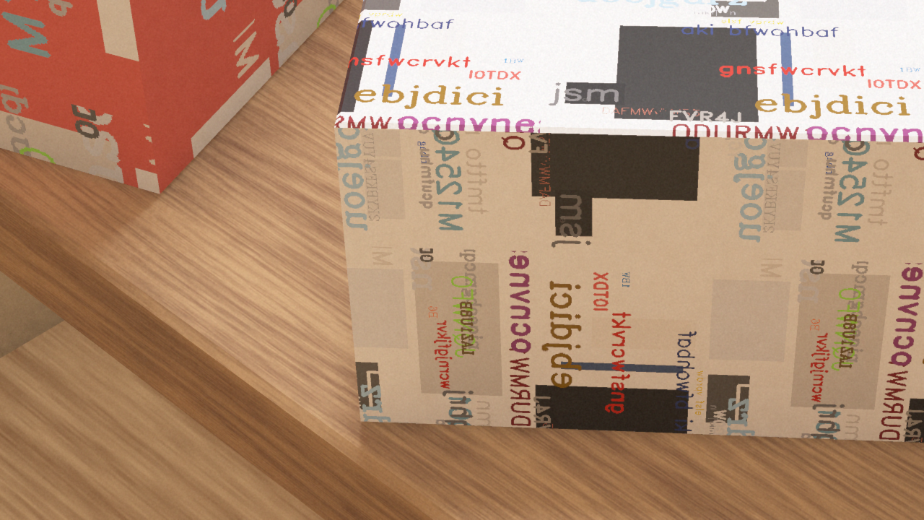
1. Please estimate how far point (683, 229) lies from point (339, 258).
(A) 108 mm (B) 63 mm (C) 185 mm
A
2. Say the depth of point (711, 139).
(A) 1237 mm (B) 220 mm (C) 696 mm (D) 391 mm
D
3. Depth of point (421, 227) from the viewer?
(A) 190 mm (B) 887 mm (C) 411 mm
C
